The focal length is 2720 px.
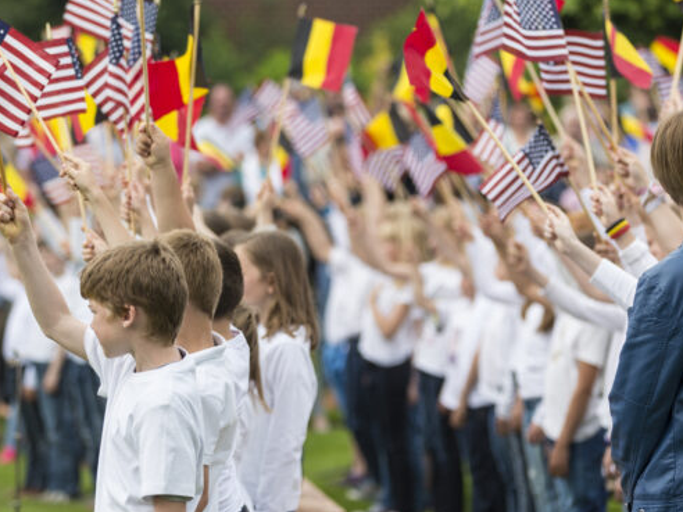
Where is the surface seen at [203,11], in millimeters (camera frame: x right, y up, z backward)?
(-3543, 6267, -69703)

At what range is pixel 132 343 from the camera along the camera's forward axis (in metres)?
7.58

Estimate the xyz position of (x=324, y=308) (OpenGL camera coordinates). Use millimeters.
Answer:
(-181, -549, -28313)

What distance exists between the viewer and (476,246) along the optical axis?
16165mm

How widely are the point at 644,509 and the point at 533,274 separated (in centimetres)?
351

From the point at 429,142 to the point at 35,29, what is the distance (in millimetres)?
47318

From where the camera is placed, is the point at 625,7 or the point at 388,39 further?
the point at 388,39

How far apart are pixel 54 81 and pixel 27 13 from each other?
170ft

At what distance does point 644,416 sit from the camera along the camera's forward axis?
25.4 ft

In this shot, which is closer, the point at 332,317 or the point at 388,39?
the point at 332,317

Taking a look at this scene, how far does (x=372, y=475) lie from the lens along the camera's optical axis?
21.2 m

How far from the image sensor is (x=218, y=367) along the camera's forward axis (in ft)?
26.2

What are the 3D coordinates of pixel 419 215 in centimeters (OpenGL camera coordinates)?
(55, 28, -1913)

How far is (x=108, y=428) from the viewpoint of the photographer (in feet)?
25.0

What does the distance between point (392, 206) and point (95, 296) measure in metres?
13.4

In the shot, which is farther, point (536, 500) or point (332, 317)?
point (332, 317)

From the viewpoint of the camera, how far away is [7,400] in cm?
2658

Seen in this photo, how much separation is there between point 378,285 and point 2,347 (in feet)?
30.5

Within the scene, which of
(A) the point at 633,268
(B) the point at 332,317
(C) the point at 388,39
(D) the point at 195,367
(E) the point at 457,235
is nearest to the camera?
(D) the point at 195,367

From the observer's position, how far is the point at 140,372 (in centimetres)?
760

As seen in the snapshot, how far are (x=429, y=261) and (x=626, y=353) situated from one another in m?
12.3

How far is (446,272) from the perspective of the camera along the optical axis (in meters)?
18.9

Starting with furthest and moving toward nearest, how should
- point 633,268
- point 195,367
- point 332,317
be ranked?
point 332,317, point 633,268, point 195,367
